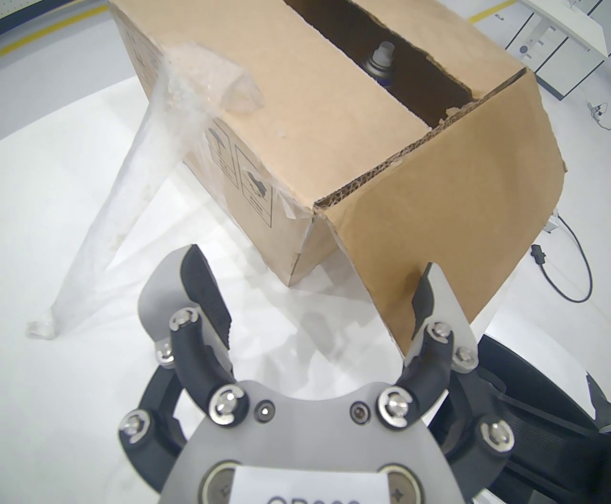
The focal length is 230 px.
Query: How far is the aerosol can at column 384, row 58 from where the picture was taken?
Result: 25.5 cm.
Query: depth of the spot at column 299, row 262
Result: 17.6 cm.
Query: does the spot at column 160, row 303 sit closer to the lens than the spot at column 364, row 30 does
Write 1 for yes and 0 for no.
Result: 1
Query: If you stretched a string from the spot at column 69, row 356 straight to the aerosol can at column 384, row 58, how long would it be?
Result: 45.3 cm.
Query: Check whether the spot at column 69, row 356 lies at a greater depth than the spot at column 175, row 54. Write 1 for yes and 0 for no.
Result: 1
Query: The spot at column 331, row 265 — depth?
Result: 26.9 cm.
